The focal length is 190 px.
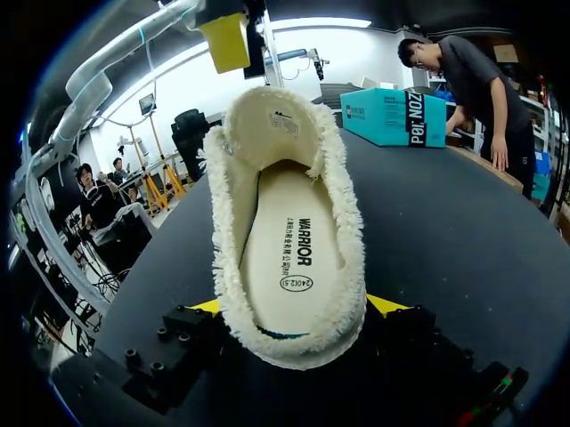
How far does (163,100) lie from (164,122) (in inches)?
18.06

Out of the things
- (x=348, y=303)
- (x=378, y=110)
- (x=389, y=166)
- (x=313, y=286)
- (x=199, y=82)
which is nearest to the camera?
(x=348, y=303)

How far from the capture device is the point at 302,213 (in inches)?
4.85

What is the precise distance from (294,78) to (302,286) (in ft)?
11.166

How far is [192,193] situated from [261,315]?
340mm

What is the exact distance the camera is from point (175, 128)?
4.820 feet

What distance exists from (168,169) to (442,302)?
3334 millimetres

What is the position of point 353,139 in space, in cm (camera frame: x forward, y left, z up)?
(48.0, -16.1, 25.3)

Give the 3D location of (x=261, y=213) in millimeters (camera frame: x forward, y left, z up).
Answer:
(127, 25, 9)

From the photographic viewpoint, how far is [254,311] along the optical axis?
0.073 meters

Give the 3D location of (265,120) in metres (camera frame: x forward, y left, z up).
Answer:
(0.115, 0.022, 0.075)

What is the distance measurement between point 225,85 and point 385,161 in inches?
135.31

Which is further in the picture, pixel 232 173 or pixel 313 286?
pixel 232 173

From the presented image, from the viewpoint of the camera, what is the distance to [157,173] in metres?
2.496

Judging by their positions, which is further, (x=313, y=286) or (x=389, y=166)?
(x=389, y=166)

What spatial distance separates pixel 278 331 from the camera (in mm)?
65

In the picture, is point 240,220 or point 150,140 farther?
point 150,140

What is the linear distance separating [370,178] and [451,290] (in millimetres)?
196

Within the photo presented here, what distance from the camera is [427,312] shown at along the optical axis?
6.2 cm

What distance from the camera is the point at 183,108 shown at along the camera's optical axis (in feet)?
7.828

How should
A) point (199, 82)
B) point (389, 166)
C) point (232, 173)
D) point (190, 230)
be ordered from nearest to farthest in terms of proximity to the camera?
point (232, 173)
point (190, 230)
point (389, 166)
point (199, 82)

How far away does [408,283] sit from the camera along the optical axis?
0.362 feet

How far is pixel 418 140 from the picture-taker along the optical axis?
0.360m
